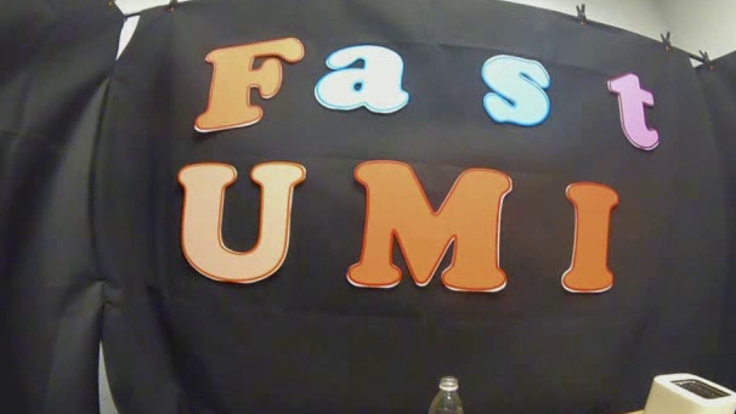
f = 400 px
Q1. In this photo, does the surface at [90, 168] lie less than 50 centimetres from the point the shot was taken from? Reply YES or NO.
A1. NO

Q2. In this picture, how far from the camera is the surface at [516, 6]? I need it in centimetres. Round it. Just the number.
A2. 89

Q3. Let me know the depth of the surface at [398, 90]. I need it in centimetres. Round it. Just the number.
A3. 91

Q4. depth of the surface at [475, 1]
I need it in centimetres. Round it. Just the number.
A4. 91

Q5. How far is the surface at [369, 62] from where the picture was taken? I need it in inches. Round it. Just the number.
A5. 36

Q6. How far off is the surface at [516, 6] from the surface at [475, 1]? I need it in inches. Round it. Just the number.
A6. 5

